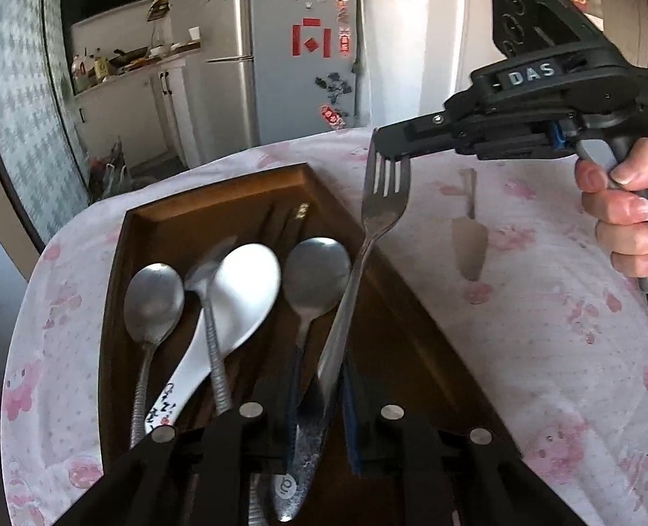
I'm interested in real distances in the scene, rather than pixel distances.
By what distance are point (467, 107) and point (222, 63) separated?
2.761 ft

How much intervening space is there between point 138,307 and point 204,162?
1175 mm

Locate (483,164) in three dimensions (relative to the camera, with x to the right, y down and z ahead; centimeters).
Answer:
(22.2, -14.0, 35.0)

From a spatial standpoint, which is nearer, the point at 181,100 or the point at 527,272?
the point at 527,272

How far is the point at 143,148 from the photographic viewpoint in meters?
1.598

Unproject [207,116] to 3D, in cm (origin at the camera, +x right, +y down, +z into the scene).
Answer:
(-44.5, -57.4, 96.6)

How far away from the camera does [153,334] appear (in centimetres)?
14.6

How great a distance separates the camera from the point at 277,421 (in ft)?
0.241

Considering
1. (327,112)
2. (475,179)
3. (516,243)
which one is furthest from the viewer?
(327,112)

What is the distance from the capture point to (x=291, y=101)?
76.7 centimetres

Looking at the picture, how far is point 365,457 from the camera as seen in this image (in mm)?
63

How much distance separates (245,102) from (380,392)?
81.0 cm

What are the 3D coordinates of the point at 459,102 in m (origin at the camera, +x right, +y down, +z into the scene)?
(0.063, -0.076, 0.110)

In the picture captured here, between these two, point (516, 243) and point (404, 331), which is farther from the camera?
point (516, 243)

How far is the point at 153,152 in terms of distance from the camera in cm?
166.5

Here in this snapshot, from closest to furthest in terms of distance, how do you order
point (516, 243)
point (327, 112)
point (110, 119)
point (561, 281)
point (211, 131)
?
point (561, 281), point (516, 243), point (327, 112), point (211, 131), point (110, 119)

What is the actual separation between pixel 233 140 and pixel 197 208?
0.727 m

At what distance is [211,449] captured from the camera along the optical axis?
5.7 cm

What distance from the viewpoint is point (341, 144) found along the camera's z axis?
37.1 centimetres

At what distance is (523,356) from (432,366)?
7.5cm

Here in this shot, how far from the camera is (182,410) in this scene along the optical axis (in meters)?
0.111

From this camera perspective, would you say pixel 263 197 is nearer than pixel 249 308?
No

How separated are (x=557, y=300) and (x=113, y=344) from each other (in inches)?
12.35
